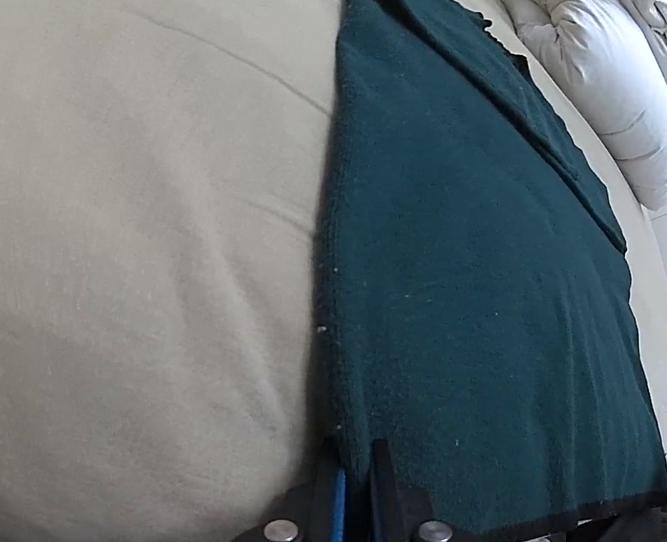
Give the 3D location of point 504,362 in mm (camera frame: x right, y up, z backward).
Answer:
(81, -42, -183)

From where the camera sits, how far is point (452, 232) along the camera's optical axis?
19.1cm

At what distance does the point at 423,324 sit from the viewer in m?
0.158

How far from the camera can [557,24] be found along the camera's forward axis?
1.977ft

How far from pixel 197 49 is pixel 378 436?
0.154m

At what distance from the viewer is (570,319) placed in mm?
238

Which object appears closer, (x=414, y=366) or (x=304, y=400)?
(x=304, y=400)

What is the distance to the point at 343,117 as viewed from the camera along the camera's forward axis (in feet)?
0.553

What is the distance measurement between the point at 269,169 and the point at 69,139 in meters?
0.066

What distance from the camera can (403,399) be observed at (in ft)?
0.456

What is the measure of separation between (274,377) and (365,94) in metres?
0.139

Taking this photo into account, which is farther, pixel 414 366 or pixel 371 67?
pixel 371 67

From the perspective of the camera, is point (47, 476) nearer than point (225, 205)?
Yes

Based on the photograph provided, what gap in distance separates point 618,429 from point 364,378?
0.250 m

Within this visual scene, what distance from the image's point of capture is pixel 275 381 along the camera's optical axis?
10.9cm

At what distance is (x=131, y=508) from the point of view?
7.4cm

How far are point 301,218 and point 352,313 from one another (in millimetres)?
35

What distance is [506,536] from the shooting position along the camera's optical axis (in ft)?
0.475

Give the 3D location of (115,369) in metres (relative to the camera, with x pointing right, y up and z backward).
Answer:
(-0.050, -0.021, -0.085)

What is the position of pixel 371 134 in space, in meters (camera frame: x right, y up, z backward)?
(0.016, 0.060, -0.176)

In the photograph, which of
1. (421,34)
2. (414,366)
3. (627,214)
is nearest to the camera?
(414,366)

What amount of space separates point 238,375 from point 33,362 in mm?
52

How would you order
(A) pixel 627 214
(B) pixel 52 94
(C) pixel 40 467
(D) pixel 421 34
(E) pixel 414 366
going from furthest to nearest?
(A) pixel 627 214
(D) pixel 421 34
(E) pixel 414 366
(B) pixel 52 94
(C) pixel 40 467
